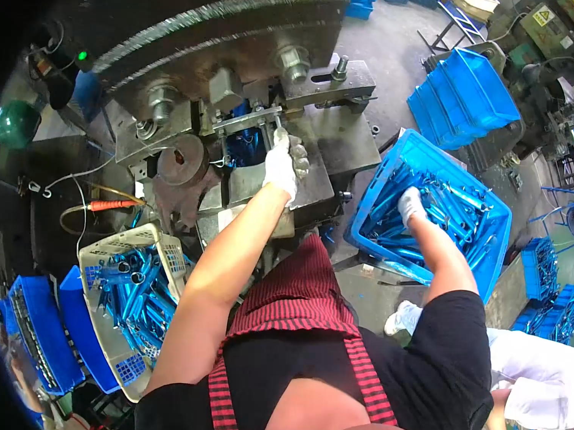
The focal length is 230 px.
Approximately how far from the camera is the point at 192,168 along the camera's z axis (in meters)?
0.386

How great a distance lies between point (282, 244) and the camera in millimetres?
1273

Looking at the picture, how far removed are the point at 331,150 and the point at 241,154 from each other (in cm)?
85.1

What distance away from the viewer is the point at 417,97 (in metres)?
1.279

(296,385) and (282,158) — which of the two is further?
(282,158)

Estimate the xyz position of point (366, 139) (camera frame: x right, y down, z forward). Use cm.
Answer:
(19.4, -19.3, 54.0)

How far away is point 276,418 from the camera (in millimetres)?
141

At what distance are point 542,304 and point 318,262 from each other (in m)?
1.985

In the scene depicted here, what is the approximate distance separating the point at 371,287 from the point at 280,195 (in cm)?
107.0

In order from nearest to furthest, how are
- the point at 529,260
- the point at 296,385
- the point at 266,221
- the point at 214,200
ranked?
the point at 296,385 < the point at 266,221 < the point at 214,200 < the point at 529,260

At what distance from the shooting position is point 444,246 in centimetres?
32.9

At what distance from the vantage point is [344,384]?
0.567ft

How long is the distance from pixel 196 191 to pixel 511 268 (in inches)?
77.86

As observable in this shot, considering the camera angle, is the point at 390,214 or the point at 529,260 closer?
the point at 390,214

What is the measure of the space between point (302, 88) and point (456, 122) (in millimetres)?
1152

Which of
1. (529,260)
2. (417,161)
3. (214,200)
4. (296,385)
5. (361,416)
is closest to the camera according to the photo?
(361,416)

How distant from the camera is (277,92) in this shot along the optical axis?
0.452 metres

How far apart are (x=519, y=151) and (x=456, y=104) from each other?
127.5cm

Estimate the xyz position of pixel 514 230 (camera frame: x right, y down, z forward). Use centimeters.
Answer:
(204.3, 12.5, 134.9)

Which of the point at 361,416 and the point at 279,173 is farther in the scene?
the point at 279,173

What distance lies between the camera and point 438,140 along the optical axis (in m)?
1.223

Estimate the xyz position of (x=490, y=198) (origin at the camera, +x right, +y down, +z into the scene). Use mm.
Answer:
(630, -61, 525)

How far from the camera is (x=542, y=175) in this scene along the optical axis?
4.395 feet
